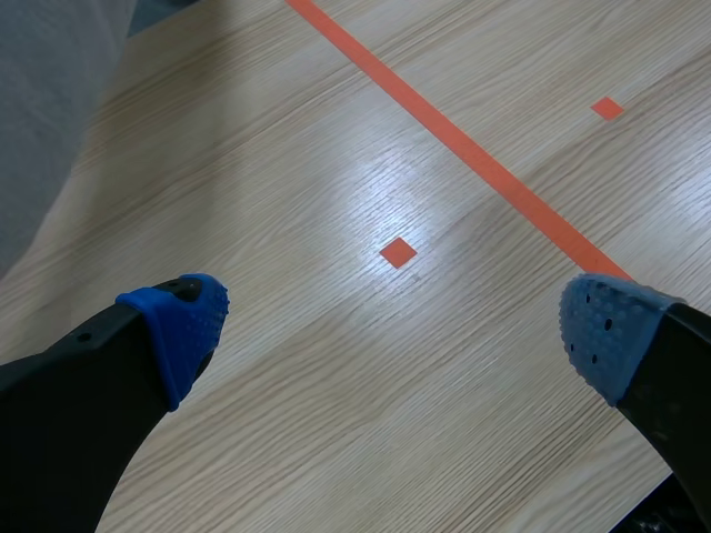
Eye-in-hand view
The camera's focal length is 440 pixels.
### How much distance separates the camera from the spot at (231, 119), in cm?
39.5

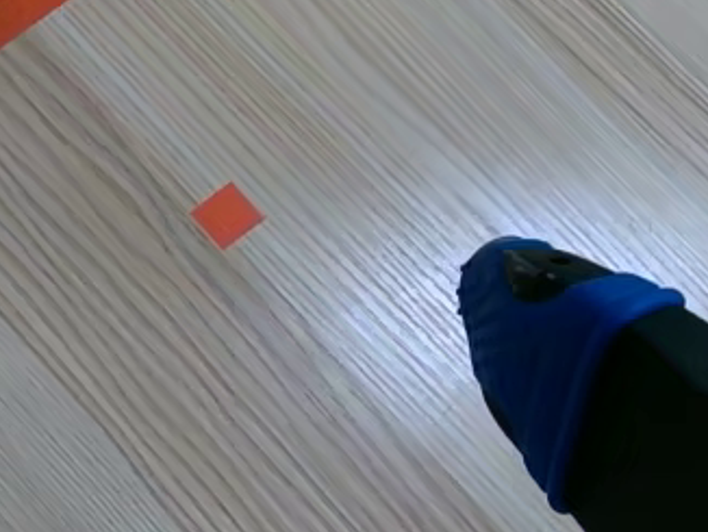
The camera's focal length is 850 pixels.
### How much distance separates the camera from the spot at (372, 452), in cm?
31.4

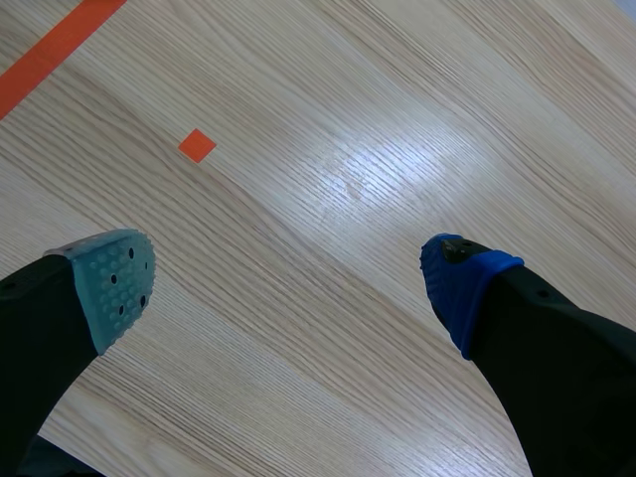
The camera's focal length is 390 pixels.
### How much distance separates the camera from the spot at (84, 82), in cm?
27.4

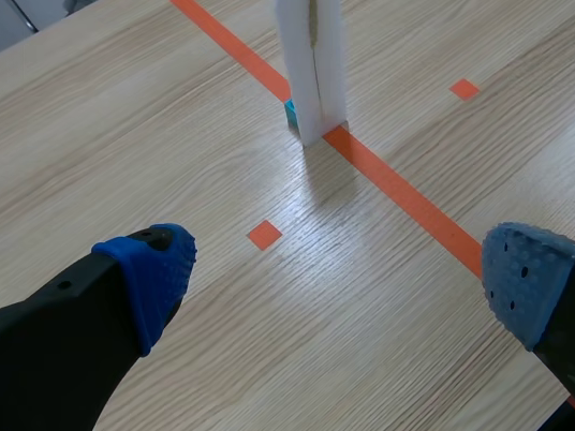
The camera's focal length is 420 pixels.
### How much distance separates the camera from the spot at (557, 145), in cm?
32.0

